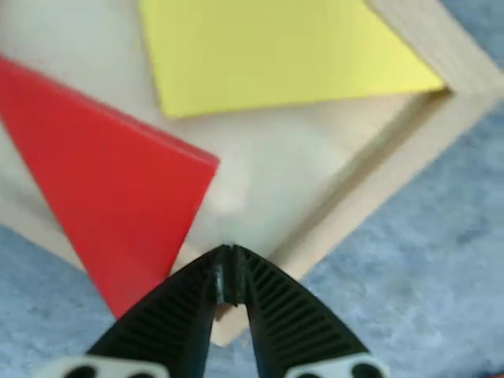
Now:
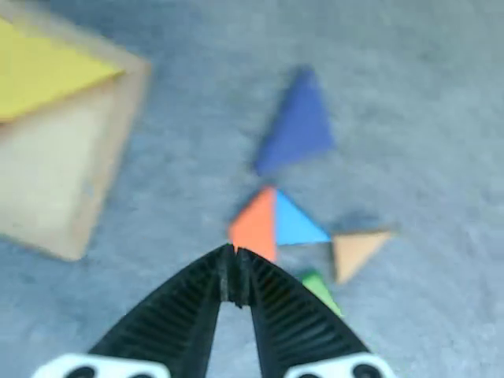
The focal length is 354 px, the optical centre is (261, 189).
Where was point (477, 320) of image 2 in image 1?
out of view
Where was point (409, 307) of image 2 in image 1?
out of view
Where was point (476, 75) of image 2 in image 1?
out of view
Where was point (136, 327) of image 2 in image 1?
on the gripper
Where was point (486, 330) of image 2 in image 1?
out of view
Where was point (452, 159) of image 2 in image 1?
out of view
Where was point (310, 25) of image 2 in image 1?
out of view
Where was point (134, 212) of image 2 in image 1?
hidden
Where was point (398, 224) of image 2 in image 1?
out of view
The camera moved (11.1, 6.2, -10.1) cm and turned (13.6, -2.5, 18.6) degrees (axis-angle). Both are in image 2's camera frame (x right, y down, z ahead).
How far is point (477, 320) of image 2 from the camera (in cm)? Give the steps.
In image 1: out of view, so can't triangulate
Estimated depth ≈ 24.3 cm
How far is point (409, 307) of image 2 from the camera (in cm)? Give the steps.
In image 1: out of view, so can't triangulate
Estimated depth ≈ 23.8 cm
